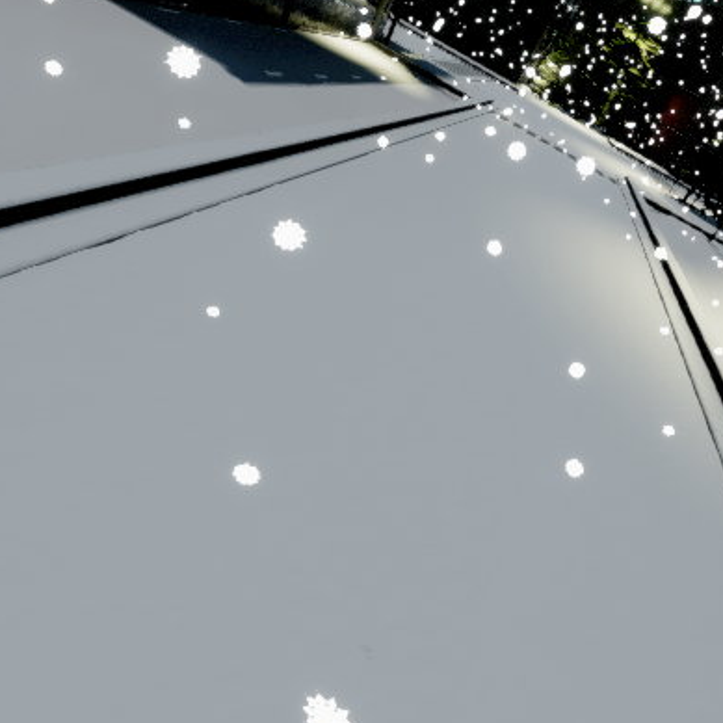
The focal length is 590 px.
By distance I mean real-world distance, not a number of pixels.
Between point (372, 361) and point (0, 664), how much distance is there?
11.0ft

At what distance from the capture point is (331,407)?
15.4ft

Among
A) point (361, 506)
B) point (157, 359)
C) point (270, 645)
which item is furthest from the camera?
point (157, 359)

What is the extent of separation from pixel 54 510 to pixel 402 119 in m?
12.3

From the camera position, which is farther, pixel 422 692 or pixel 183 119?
pixel 183 119

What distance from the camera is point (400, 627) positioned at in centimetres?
343

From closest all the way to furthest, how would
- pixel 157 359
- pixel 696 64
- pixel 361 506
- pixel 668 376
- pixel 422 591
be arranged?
pixel 422 591
pixel 361 506
pixel 157 359
pixel 668 376
pixel 696 64

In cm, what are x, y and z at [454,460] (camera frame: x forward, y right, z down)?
(476, 77, 77)

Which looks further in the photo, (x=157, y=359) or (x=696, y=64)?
(x=696, y=64)

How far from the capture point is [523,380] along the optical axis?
6.32 meters

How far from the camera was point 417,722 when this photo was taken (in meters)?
3.07

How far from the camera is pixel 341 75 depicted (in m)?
16.0

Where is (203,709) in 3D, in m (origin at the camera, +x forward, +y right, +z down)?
(2.80, -0.64, 1.47)

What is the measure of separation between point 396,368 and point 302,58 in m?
12.4

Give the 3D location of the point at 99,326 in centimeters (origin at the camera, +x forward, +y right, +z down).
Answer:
(445, -177, -27)

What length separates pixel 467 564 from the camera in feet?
13.1

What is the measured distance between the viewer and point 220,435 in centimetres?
406

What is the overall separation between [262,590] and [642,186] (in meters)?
27.6

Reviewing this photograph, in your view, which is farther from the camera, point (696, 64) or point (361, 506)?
point (696, 64)

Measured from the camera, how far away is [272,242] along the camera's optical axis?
6.50m

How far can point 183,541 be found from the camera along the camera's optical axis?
133 inches

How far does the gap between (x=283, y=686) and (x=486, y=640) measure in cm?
123

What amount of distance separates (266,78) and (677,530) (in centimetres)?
1114
